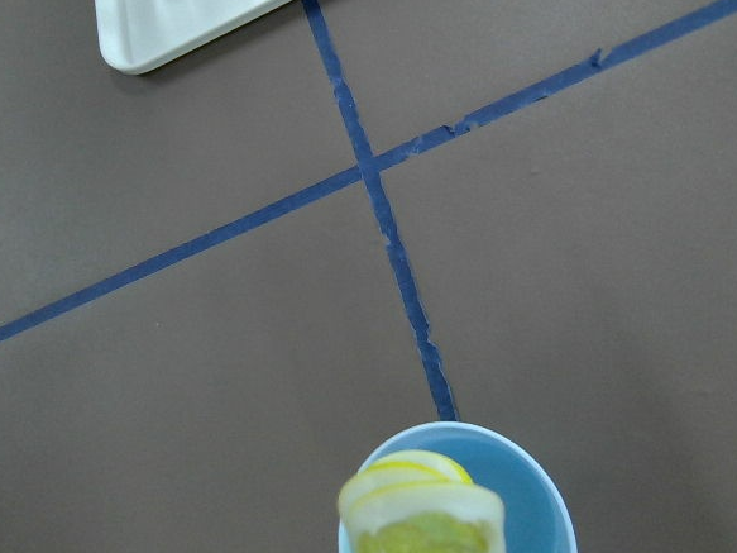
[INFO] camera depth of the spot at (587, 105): 11.6 inches
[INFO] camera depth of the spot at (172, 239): 14.2 inches
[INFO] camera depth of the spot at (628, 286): 10.6 inches
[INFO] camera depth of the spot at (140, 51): 16.0 inches
